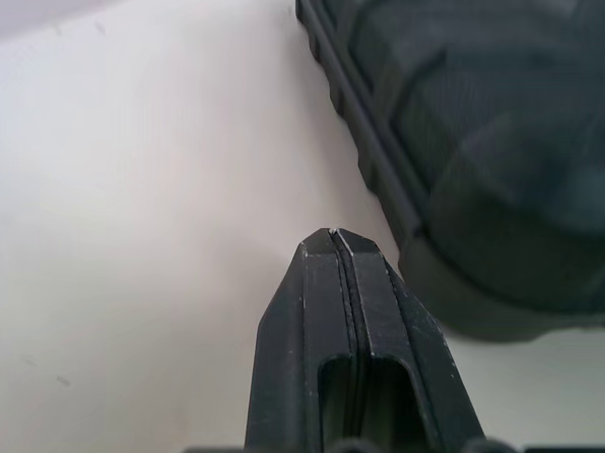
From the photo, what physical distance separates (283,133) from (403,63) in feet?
0.19

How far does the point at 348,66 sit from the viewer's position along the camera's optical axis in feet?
0.49

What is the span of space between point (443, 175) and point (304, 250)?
42mm

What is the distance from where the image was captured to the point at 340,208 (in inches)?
5.31

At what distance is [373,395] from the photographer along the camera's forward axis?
61 mm

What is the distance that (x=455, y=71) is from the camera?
0.362 feet

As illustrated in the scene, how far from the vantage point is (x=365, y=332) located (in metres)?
0.06

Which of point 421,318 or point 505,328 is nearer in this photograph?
point 421,318

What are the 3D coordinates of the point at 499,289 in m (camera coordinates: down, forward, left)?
(0.014, 0.089, -0.044)

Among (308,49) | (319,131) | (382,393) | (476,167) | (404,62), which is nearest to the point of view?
(382,393)

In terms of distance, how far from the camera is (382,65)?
127 millimetres

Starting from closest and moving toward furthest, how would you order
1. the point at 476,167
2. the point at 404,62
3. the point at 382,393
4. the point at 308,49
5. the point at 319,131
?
1. the point at 382,393
2. the point at 476,167
3. the point at 404,62
4. the point at 319,131
5. the point at 308,49

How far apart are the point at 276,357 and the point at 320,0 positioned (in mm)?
173

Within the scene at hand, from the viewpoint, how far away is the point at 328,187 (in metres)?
0.14

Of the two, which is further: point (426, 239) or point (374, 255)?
point (426, 239)

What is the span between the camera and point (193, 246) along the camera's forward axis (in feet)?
0.39

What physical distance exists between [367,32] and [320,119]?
0.135ft

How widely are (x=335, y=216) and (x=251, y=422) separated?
87 millimetres

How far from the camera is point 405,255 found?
10.8cm

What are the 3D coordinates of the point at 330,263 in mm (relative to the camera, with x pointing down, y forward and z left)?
(7, 73, -5)

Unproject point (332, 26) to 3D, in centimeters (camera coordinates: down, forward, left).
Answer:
(-8.3, 16.4, -1.2)
